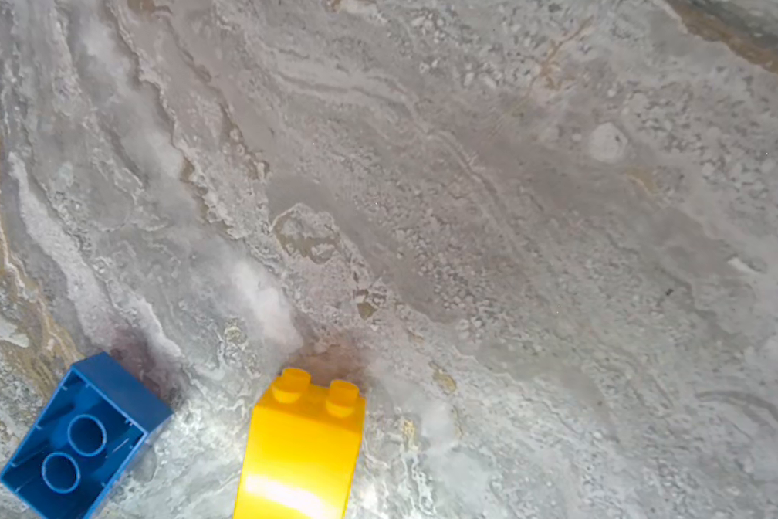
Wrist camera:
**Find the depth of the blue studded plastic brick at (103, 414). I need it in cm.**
16.9cm

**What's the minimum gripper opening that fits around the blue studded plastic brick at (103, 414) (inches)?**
1.3in

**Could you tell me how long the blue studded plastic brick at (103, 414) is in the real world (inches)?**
2.1in

